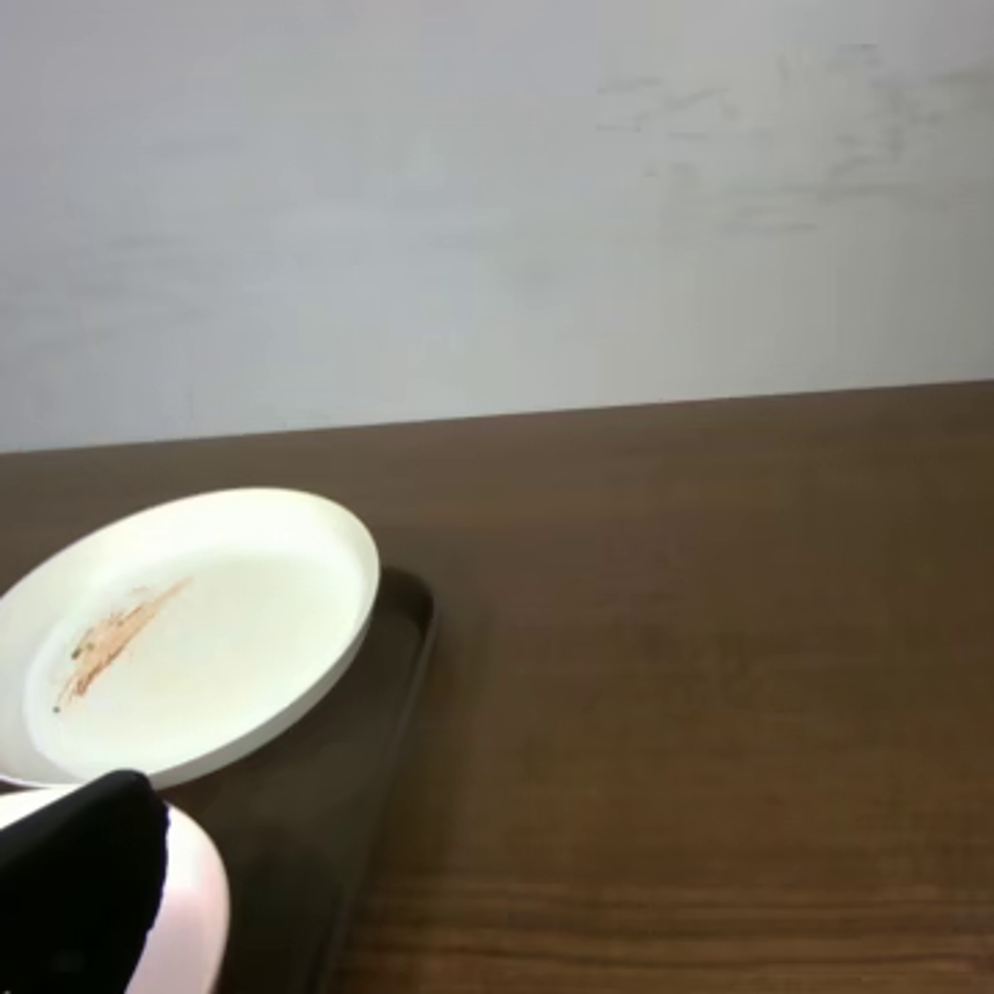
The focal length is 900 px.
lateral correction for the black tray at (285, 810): left
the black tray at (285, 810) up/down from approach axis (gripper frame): down by 17.6 cm
